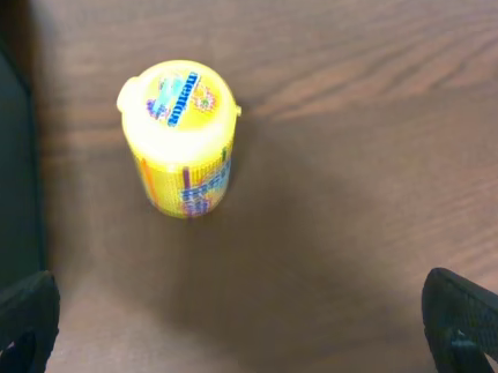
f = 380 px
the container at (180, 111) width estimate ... 2.1 inches
